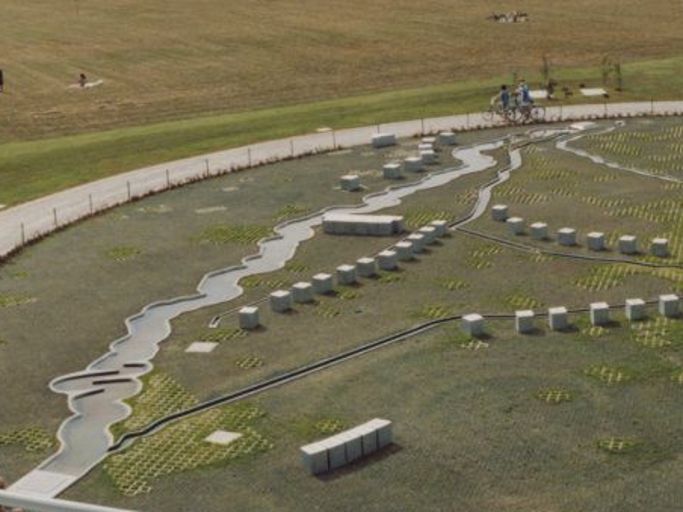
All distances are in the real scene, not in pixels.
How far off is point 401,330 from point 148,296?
9.26 metres

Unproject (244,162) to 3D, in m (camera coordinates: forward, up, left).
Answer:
(64.08, 4.71, 4.90)

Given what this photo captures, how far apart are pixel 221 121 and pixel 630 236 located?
3545 cm

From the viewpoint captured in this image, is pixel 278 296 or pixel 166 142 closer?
pixel 278 296

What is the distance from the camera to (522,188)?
55.8m

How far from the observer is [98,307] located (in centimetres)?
4260

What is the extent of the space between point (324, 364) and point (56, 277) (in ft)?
44.0

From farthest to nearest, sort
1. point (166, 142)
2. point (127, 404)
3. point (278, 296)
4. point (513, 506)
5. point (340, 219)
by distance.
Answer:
point (166, 142) → point (340, 219) → point (278, 296) → point (127, 404) → point (513, 506)

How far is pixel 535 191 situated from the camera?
55.3 meters

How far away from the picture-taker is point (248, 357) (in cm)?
3800

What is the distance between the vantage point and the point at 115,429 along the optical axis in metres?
33.0

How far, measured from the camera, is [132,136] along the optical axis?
242ft

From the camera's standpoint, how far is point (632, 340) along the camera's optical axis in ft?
125

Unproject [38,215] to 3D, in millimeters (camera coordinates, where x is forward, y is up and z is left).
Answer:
(54910, 1743, 13282)

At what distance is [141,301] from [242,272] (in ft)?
14.7

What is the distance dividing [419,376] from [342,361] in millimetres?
2546

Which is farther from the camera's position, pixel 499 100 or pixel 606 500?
pixel 499 100

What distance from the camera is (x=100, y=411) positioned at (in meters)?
34.2

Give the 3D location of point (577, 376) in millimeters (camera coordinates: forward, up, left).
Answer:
(35597, -3183, -6224)

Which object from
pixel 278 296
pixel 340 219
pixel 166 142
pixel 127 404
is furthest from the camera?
pixel 166 142

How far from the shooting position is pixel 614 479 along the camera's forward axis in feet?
97.0

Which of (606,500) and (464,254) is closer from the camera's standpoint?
(606,500)

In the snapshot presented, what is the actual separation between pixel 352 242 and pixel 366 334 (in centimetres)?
1001
